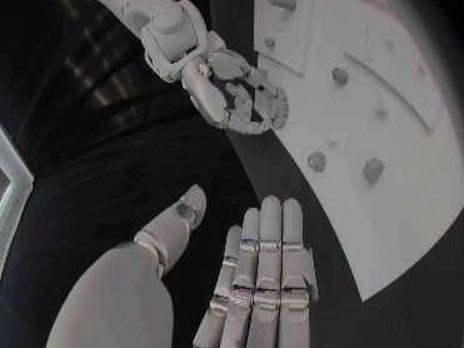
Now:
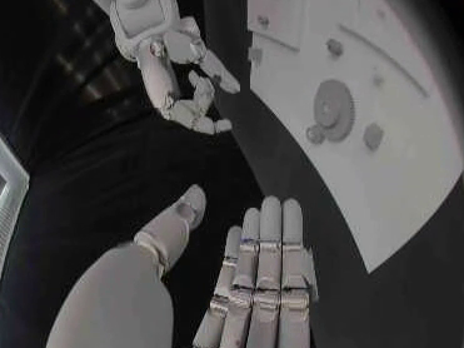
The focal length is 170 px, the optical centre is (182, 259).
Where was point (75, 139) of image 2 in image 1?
[80, 144]
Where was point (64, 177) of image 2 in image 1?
[68, 180]
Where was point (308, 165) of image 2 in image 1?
[308, 190]
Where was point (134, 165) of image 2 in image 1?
[137, 174]
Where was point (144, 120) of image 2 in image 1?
[149, 130]
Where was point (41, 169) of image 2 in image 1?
[46, 172]
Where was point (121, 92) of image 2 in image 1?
[128, 100]
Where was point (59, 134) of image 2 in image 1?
[64, 138]
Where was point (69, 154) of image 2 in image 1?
[74, 158]
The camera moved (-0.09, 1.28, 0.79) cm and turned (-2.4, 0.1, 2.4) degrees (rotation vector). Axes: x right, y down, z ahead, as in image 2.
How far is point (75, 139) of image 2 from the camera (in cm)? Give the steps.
In image 1: (80, 144)
Lens distortion: too large to triangulate
Depth by eye ≈ 134.7 cm
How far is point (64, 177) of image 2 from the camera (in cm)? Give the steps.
In image 1: (68, 180)
Lens distortion: too large to triangulate
Depth by eye ≈ 122.8 cm
